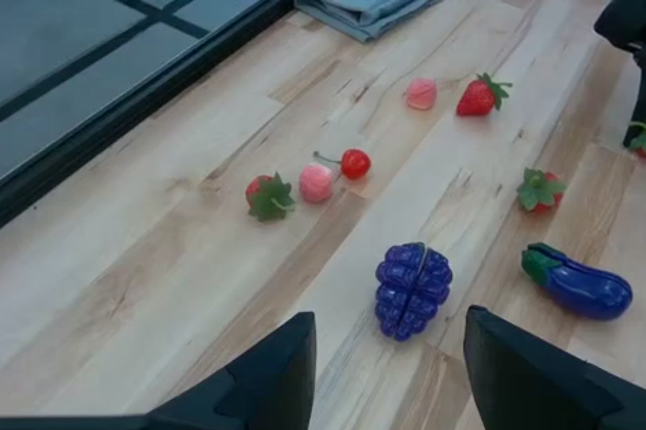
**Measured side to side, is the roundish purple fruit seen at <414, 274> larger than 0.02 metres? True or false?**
True

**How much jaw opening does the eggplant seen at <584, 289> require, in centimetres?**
3.2 centimetres

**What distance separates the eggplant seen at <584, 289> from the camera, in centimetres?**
29.8 centimetres

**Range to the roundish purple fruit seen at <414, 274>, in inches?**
11.0 inches

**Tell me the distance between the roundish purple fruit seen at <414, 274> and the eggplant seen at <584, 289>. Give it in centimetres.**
11.9 centimetres

